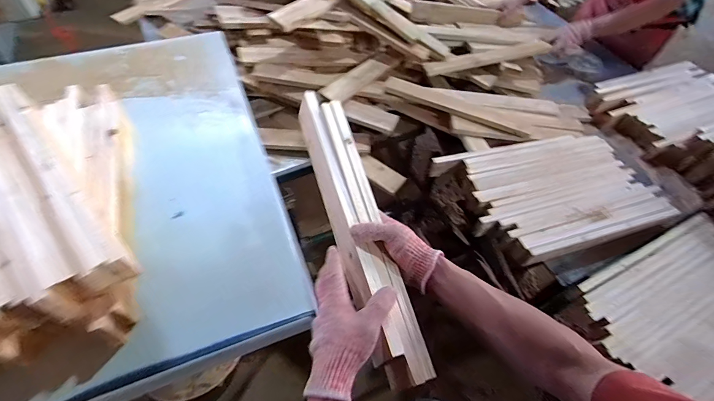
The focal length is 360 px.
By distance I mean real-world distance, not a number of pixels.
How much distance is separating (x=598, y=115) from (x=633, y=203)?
39.9cm

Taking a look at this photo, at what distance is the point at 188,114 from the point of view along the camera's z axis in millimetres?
880

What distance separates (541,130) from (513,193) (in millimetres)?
371

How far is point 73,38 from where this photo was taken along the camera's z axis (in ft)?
6.174

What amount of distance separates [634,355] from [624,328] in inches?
2.28

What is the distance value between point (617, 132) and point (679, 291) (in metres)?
0.616

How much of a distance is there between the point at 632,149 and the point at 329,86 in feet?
3.440

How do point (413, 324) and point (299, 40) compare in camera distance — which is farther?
point (299, 40)

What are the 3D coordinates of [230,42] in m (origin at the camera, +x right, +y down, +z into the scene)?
(-0.418, -0.521, 1.183)

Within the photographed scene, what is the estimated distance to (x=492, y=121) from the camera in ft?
3.633

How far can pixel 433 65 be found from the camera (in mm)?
1278

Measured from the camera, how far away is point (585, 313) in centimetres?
82.7

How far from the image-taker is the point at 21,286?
1.570ft

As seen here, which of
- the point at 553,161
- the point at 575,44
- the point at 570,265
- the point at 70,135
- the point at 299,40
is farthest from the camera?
the point at 575,44

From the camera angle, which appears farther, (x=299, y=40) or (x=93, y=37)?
(x=93, y=37)

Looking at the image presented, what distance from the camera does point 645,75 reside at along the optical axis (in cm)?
130.1

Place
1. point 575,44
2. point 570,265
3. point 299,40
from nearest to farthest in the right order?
point 570,265 → point 299,40 → point 575,44

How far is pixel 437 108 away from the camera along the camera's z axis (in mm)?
1141

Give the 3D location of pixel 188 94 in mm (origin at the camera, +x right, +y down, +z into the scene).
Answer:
(-430, -272, 917)

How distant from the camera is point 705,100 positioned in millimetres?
1221

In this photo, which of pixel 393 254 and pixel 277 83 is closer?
pixel 393 254

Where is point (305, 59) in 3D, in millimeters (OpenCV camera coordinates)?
(-168, -464, 1177)

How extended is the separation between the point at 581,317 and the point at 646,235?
0.351 m
